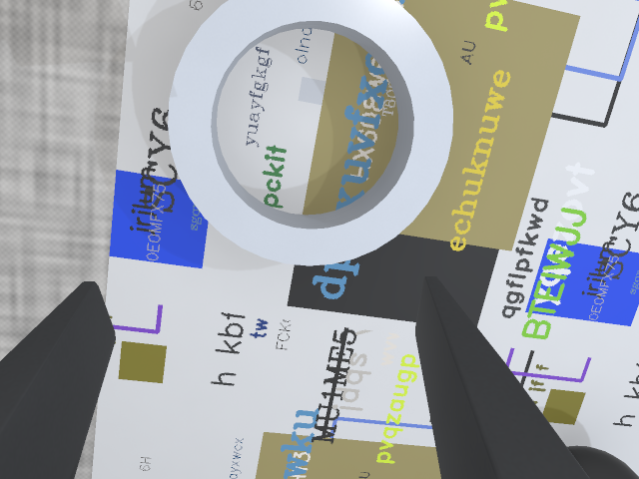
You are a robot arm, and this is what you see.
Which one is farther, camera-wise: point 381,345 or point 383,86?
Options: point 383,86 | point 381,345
point 381,345

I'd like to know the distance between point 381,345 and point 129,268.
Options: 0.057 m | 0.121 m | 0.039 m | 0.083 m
0.121 m

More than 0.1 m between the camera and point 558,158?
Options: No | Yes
Yes

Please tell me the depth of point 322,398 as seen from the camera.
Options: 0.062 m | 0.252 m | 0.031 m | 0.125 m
0.252 m

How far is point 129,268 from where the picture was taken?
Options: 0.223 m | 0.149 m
0.223 m

